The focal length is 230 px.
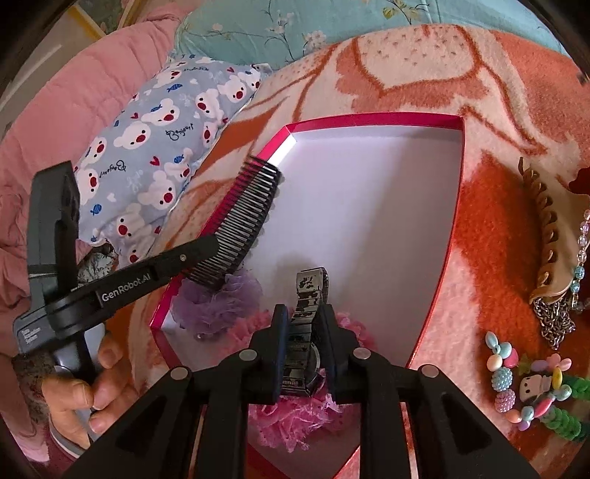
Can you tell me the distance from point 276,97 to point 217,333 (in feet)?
1.37

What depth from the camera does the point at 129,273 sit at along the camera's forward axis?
0.09 m

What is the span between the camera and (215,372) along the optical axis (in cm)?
6.6

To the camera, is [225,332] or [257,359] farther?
[225,332]

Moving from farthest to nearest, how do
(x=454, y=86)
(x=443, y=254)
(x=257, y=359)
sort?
(x=454, y=86) > (x=443, y=254) > (x=257, y=359)

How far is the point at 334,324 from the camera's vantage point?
9.8cm

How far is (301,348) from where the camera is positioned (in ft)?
0.35

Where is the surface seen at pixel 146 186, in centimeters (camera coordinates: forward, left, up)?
(32.1, 26.6, 11.6)

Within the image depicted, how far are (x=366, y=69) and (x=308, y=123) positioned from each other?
169mm

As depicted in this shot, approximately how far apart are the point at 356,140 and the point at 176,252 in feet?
0.66

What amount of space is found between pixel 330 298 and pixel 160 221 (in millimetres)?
368

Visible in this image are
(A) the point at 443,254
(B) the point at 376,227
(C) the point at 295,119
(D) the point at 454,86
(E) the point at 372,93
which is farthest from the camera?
(C) the point at 295,119

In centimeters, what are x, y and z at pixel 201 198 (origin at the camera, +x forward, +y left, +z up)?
(32.7, 15.2, 8.5)

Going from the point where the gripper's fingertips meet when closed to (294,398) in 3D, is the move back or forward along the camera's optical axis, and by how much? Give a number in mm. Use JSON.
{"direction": "back", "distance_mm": 32}

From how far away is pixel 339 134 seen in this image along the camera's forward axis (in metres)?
0.23

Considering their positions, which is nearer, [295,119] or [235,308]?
[235,308]

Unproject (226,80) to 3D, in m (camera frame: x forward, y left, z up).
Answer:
(0.377, 0.160, 0.380)

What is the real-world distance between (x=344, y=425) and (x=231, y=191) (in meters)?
0.23

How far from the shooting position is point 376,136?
202 mm

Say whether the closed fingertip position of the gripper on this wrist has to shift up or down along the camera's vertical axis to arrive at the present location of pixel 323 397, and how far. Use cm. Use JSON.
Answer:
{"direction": "down", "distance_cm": 3.2}

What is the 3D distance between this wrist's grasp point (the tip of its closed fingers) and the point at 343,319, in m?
0.03

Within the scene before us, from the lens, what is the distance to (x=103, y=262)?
47.4 cm

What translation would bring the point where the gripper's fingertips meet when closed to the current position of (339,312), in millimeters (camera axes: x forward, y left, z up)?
(8, -24, 0)

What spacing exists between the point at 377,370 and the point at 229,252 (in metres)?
0.17

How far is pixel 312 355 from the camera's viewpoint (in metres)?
0.10

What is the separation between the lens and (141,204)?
323 millimetres

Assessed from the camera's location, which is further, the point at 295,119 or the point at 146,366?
the point at 295,119
